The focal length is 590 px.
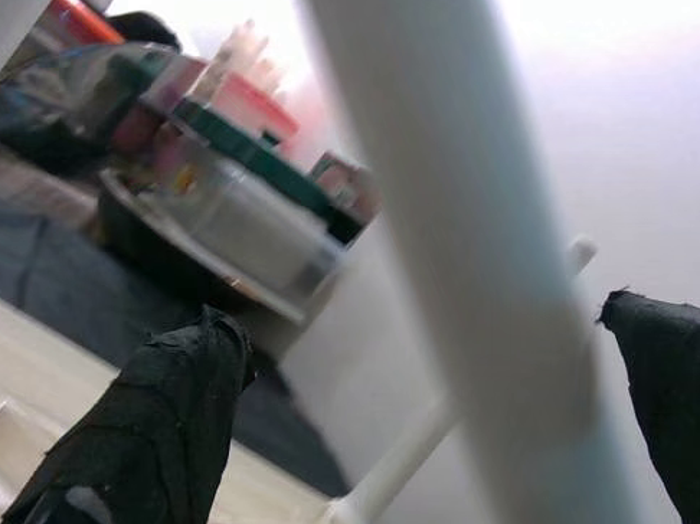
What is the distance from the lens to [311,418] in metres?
0.903

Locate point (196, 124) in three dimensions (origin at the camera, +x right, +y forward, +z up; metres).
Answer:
(-0.244, 0.955, 0.218)

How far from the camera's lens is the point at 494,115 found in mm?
90

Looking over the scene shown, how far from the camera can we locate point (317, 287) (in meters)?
1.036

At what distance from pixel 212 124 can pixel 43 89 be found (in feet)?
1.142

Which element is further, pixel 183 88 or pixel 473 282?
pixel 183 88

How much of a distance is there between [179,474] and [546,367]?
57 millimetres

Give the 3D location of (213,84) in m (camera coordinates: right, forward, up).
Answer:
(-0.270, 1.190, 0.353)

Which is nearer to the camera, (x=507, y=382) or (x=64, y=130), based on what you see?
(x=507, y=382)

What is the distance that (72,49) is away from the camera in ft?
3.498

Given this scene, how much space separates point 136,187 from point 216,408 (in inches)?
39.21

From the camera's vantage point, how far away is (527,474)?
0.096m

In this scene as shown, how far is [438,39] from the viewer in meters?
0.089

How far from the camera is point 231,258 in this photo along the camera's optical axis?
95.7cm

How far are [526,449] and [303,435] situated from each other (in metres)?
0.746

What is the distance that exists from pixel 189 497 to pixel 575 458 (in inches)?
2.42

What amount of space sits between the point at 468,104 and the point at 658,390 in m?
0.052

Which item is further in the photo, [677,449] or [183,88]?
[183,88]

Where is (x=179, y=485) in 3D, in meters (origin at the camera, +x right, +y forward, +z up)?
(-0.022, 0.076, -0.029)

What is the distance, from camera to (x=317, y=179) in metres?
1.168

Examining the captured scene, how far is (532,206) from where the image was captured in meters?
0.092
